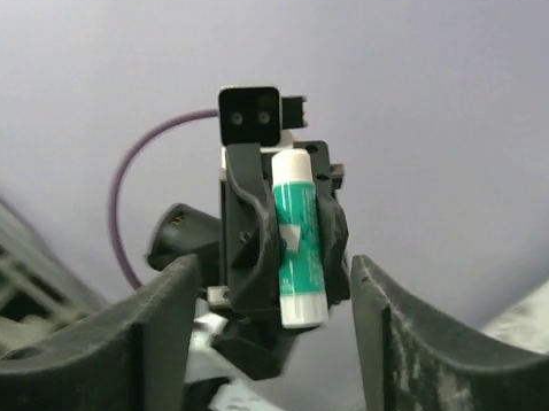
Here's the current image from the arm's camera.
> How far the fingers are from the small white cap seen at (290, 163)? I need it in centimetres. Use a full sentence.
From the end effector fingertips to the small white cap seen at (290, 163) it is 6.0 cm.
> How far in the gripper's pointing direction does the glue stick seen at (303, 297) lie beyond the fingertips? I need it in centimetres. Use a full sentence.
For the fingertips to be even with the glue stick seen at (303, 297), the arm must advance 0.8 cm.
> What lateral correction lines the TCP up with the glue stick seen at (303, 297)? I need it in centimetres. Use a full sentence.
Laterally, the glue stick seen at (303, 297) lies away from the gripper tips by 0.9 cm to the right.
